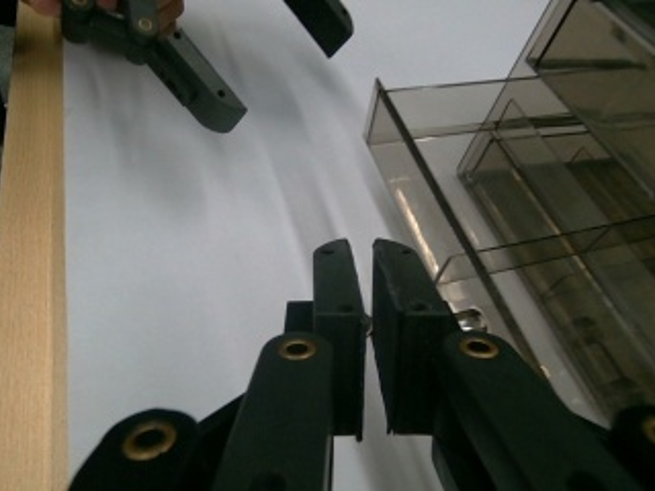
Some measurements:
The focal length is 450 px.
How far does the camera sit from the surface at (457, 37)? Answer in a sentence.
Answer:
The z-distance from the camera to the surface at (457, 37) is 34cm.
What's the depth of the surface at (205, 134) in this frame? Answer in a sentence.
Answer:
In camera coordinates, the surface at (205, 134) has a depth of 23cm.
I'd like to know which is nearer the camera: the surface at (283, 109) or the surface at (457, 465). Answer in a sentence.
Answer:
In this photo, of the surface at (283, 109) and the surface at (457, 465), the one closer to the camera is the surface at (457, 465).
